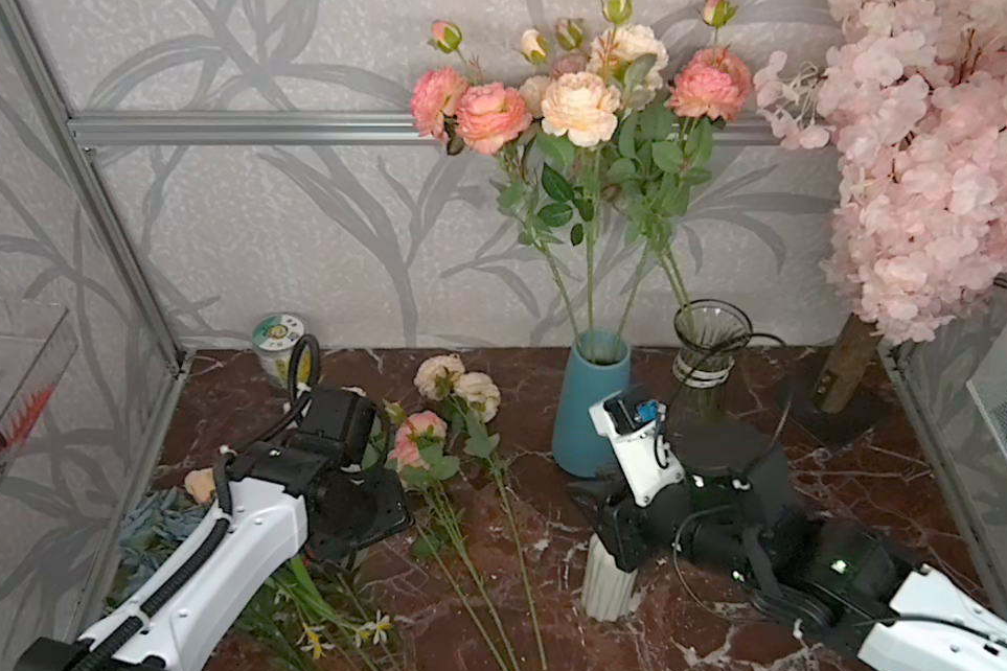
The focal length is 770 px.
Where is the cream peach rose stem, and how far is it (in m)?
(662, 181), 0.857 m
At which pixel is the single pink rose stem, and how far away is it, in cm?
(711, 87), 78.8 cm
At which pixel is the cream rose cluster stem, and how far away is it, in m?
(591, 111), 0.716 m
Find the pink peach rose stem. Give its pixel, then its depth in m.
(452, 103), 0.800 m
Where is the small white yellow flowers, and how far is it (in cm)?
(309, 643), 85.4 cm
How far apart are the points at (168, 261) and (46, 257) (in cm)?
19.0
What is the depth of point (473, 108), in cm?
77.4
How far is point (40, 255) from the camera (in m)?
0.95
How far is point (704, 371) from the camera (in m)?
0.99
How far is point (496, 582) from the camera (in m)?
0.97
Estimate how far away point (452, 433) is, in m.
1.11
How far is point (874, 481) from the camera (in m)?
1.09
